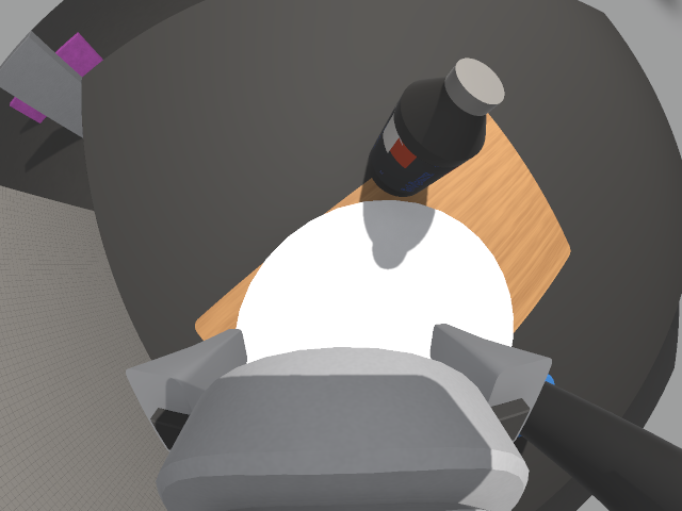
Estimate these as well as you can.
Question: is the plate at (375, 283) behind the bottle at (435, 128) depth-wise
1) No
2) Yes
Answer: 2

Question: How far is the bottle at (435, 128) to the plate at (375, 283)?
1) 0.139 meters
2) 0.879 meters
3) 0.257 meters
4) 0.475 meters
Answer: 1

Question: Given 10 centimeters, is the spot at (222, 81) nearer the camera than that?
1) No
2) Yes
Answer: 1

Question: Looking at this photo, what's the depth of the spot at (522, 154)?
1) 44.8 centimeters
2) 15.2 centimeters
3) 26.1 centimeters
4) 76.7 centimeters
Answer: 3

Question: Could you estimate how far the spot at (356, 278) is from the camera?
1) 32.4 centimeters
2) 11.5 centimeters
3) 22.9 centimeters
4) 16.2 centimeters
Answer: 3

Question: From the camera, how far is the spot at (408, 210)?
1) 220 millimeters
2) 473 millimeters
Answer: 1

